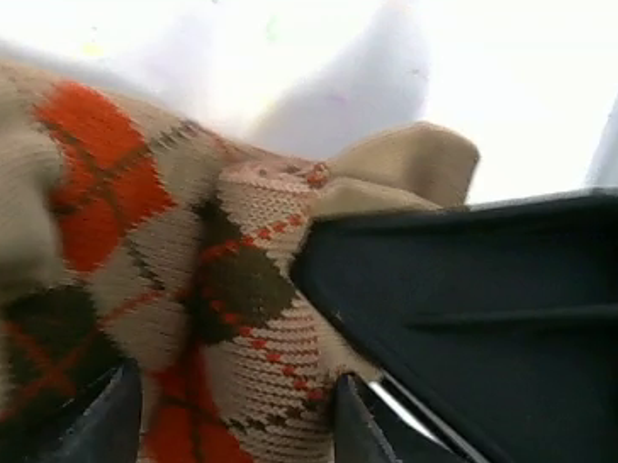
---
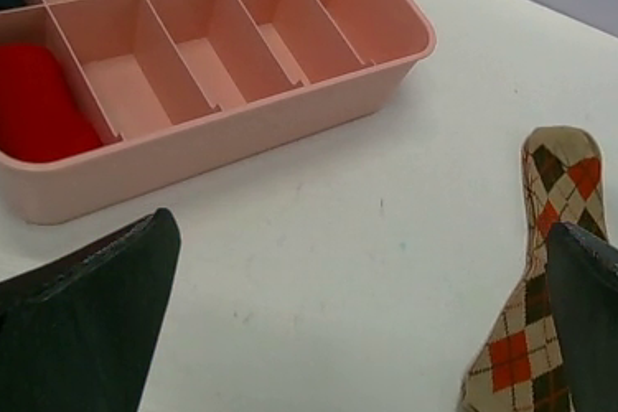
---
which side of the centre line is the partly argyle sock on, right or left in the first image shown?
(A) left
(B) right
(A)
